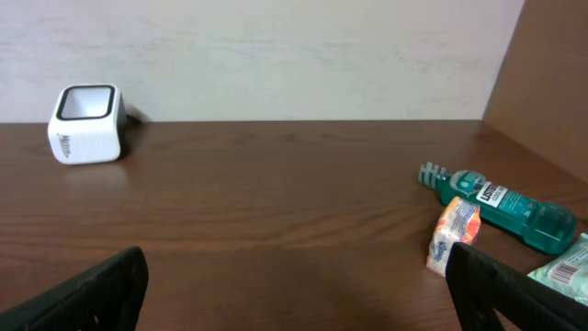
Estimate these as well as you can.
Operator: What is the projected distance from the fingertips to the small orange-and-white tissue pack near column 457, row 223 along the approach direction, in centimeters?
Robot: 17.6 cm
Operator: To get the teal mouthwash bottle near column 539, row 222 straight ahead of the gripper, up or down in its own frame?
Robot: down
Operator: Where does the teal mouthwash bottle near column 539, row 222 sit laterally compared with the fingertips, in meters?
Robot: 0.280 m to the right
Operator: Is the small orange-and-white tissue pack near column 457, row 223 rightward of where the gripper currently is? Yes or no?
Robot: yes
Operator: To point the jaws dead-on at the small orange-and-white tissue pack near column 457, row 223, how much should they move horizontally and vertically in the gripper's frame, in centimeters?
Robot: 16.6 cm to the right, 10.7 cm down
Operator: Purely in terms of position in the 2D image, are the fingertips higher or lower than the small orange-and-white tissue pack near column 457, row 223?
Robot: lower
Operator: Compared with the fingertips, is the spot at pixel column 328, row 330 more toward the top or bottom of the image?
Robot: bottom
